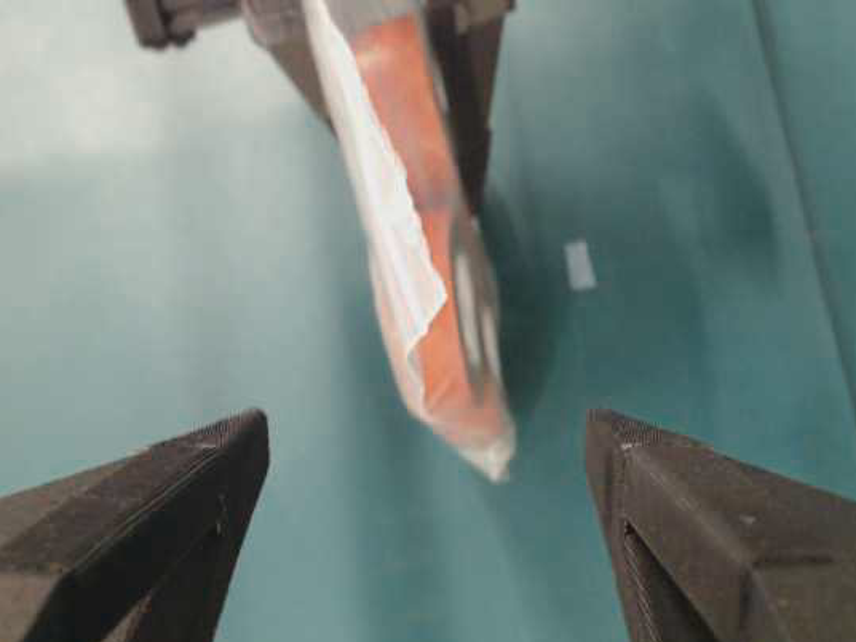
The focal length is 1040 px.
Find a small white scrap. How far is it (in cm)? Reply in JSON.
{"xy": [577, 251], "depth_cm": 39.8}
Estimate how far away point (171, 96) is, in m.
0.441
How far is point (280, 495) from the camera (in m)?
0.395
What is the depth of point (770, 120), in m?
0.397
